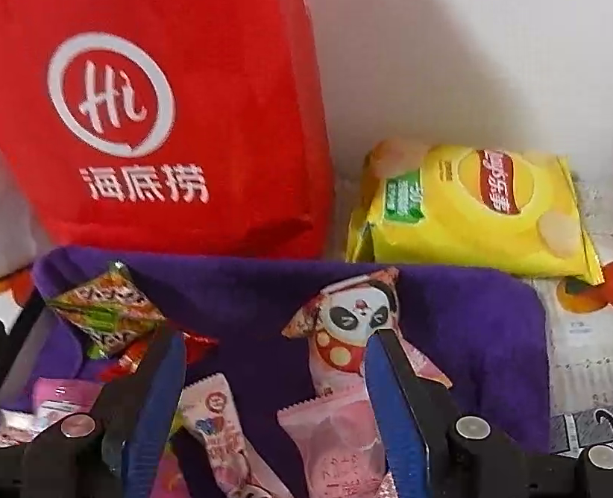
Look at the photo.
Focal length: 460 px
### Estimate how far from the lens the panda packet @ (x=345, y=334) is.
Approx. 23.4 centimeters

### dist the pale pink packet @ (x=341, y=453) to pixel (x=295, y=10)?
Approx. 23.1 centimeters

### Estimate, in the real 3D scene, the distance from the long pink bar @ (x=248, y=476) to pixel (x=311, y=326).
Approx. 8.6 centimeters

### So which is further, pixel (x=483, y=455) or the green packet @ (x=107, y=308)?
The green packet @ (x=107, y=308)

### How far is the pale pink packet @ (x=341, y=453) from where the picture was taken?
Approx. 21.2 centimeters

### How far is the red paper bag @ (x=148, y=88) from where the picture was taken?
Approx. 23.1 centimeters

